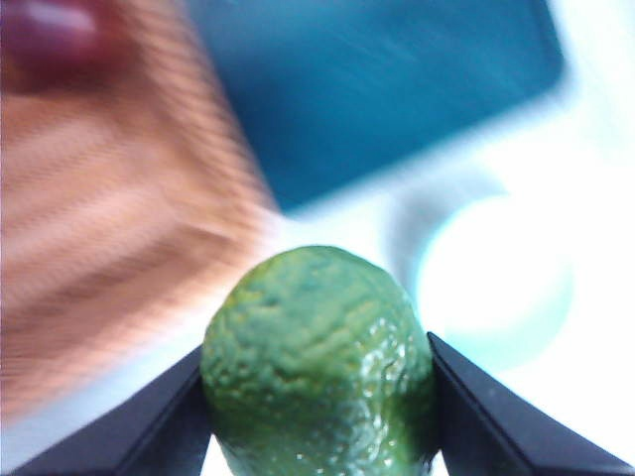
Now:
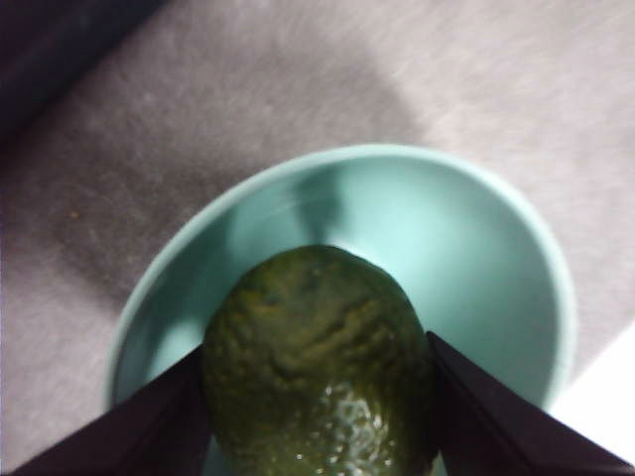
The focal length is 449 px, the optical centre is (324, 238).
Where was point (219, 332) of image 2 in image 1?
on the gripper
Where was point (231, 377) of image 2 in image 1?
on the gripper
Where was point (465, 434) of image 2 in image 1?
on the gripper
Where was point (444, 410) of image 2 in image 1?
on the gripper
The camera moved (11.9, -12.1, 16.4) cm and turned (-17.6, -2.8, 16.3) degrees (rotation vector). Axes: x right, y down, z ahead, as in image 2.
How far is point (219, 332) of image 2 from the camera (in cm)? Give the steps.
Match in image 1: it moves with the camera, so can't triangulate
Estimated depth ≈ 9.0 cm
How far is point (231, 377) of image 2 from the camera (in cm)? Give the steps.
Match in image 1: it moves with the camera, so can't triangulate
Estimated depth ≈ 8.4 cm
